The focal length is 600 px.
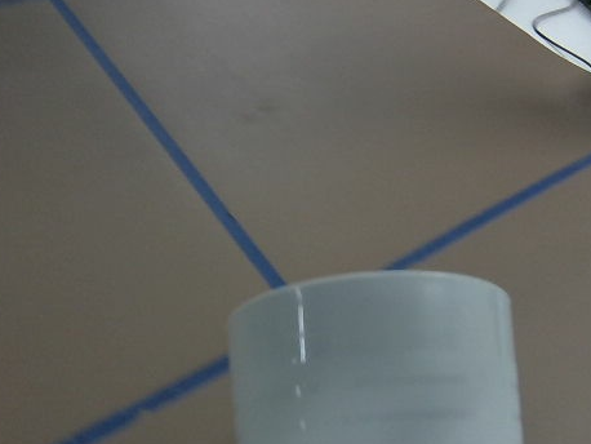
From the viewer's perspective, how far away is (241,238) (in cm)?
37.4

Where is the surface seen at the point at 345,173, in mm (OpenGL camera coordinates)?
(35, 34, -425)

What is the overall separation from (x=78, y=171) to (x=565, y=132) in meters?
0.390

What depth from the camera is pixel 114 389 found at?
0.998ft

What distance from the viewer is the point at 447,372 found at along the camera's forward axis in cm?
10.9

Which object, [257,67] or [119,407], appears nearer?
[119,407]

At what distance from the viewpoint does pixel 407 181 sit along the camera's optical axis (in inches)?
17.01

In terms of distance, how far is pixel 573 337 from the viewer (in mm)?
378

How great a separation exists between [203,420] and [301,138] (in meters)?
0.215

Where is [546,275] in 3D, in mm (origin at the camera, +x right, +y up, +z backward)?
(174, -37, -404)

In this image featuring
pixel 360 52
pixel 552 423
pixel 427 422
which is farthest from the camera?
pixel 360 52

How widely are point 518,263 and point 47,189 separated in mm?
309

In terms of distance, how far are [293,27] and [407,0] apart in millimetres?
134

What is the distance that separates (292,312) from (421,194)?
0.326 metres

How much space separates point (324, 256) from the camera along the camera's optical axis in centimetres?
37.8

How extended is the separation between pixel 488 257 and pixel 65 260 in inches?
10.57

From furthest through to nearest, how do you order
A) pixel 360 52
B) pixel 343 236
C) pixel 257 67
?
pixel 360 52
pixel 257 67
pixel 343 236

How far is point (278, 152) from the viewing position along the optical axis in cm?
42.4

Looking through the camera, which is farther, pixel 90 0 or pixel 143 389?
pixel 90 0

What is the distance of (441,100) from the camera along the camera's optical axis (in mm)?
496

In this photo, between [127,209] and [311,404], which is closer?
[311,404]

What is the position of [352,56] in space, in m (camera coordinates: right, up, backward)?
(0.049, 0.140, -0.507)

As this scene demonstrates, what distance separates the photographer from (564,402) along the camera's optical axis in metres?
0.348
